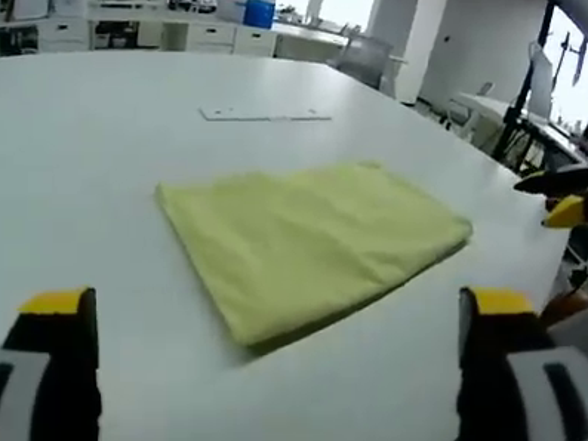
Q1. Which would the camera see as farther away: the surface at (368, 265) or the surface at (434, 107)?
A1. the surface at (434, 107)

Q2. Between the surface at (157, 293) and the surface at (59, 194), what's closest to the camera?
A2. the surface at (157, 293)

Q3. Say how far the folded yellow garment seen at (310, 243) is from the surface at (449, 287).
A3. 172 mm

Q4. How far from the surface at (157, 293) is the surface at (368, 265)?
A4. 209 mm

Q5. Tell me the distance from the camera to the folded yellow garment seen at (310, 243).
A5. 334 mm

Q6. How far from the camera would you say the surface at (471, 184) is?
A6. 582 mm

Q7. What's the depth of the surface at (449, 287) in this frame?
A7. 326 mm

